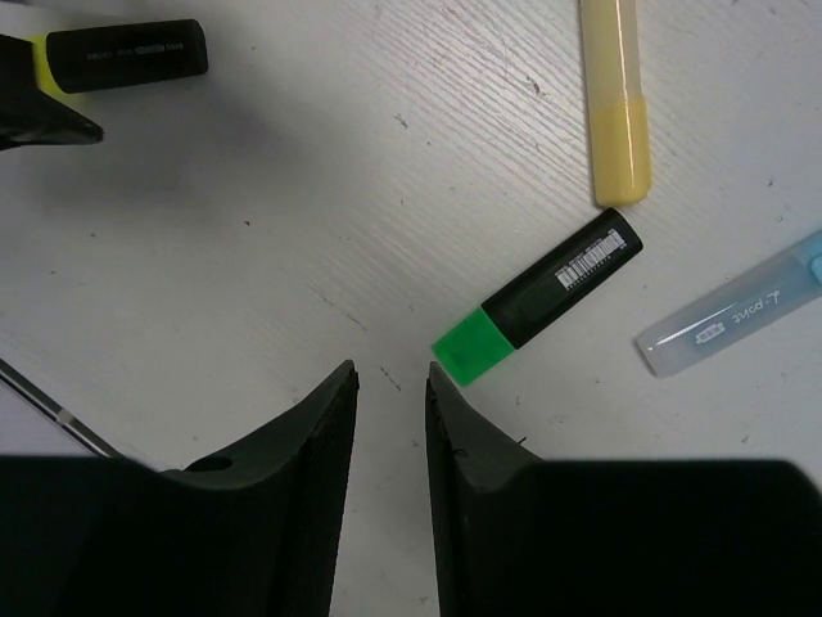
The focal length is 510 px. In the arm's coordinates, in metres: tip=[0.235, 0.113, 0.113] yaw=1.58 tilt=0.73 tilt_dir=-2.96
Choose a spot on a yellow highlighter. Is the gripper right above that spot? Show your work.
Yellow highlighter: pixel (618, 109)
Going straight down, the gripper lands at: (429, 314)
Offset right in the image ≈ 0.079 m
Offset up in the image ≈ 0.091 m
Image right, in the arm's axes = (cos(yaw), sin(yaw)) = (cos(1.58), sin(1.58)) = (-0.009, 1.000)
Image up, in the arm's axes = (-sin(yaw), cos(yaw)) = (-1.000, -0.009)
Move = offset right × image right + offset up × image up = 0.079 × (-0.009, 1.000) + 0.091 × (-1.000, -0.009) = (-0.092, 0.078) m
New position = tip + move = (0.235, 0.113) + (-0.092, 0.078) = (0.143, 0.191) m
Distance to move = √((-0.092)² + 0.078²) = 0.121 m
Lined up (within 0.02 m)? 0.121 ≥ 0.02, so no
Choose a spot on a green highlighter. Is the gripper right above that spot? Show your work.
Green highlighter: pixel (578, 266)
Going straight down, the gripper lands at: (429, 314)
Offset right in the image ≈ 0.068 m
Offset up in the image ≈ 0.026 m
Image right, in the arm's axes = (cos(yaw), sin(yaw)) = (cos(1.58), sin(1.58)) = (-0.009, 1.000)
Image up, in the arm's axes = (-sin(yaw), cos(yaw)) = (-1.000, -0.009)
Move = offset right × image right + offset up × image up = 0.068 × (-0.009, 1.000) + 0.026 × (-1.000, -0.009) = (-0.027, 0.068) m
New position = tip + move = (0.235, 0.113) + (-0.027, 0.068) = (0.208, 0.181) m
Distance to move = √((-0.027)² + 0.068²) = 0.073 m
Lined up (within 0.02 m)? 0.073 ≥ 0.02, so no
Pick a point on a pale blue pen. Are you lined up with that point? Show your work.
Pale blue pen: pixel (784, 283)
Going straight down, the gripper lands at: (429, 314)
Offset right in the image ≈ 0.153 m
Offset up in the image ≈ 0.021 m
Image right, in the arm's axes = (cos(yaw), sin(yaw)) = (cos(1.58), sin(1.58)) = (-0.009, 1.000)
Image up, in the arm's axes = (-sin(yaw), cos(yaw)) = (-1.000, -0.009)
Move = offset right × image right + offset up × image up = 0.153 × (-0.009, 1.000) + 0.021 × (-1.000, -0.009) = (-0.022, 0.153) m
New position = tip + move = (0.235, 0.113) + (-0.022, 0.153) = (0.213, 0.266) m
Distance to move = √((-0.022)² + 0.153²) = 0.155 m
Lined up (within 0.02 m)? 0.155 ≥ 0.02, so no
